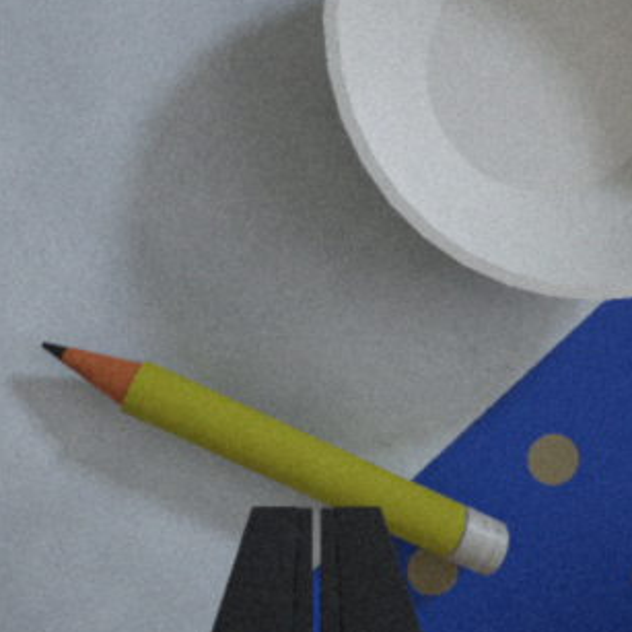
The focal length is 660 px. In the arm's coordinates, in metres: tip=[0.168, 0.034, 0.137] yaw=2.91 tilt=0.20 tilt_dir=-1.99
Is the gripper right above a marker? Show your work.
Marker: pixel (291, 458)
Where the gripper would land: (304, 426)
Error right in the picture: about -0.003 m
Error up in the picture: about -0.005 m
Picture right, in the arm's axes = (cos(yaw), sin(yaw)) = (cos(2.91), sin(2.91)) = (-0.973, 0.230)
Picture up, in the arm's axes = (-sin(yaw), cos(yaw)) = (-0.230, -0.973)
Move = error right * picture right + error up * picture up = -0.003 * (-0.973, 0.230) + (-0.005) * (-0.230, -0.973) = (0.004, 0.004) m
Target = tip + move = (0.168, 0.034) + (0.004, 0.004) = (0.172, 0.038) m
Length of the move = sqrt(0.004^2 + 0.004^2) = 0.006 m
Lined up (within 0.02 m)? 0.006 < 0.02, so yes
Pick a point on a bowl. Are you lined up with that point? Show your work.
Bowl: pixel (587, 97)
Where the gripper would land: (304, 426)
Error right in the picture: about 0.076 m
Error up in the picture: about 0.089 m
Picture right, in the arm's axes = (cos(yaw), sin(yaw)) = (cos(2.91), sin(2.91)) = (-0.973, 0.230)
Picture up, in the arm's axes = (-sin(yaw), cos(yaw)) = (-0.230, -0.973)
Move = error right * picture right + error up * picture up = 0.076 * (-0.973, 0.230) + 0.089 * (-0.230, -0.973) = (-0.094, -0.069) m
Target = tip + move = (0.168, 0.034) + (-0.094, -0.069) = (0.074, -0.035) m
Length of the move = sqrt((-0.094)^2 + (-0.069)^2) = 0.117 m
Lined up (within 0.02 m)? 0.117 >= 0.02, so no
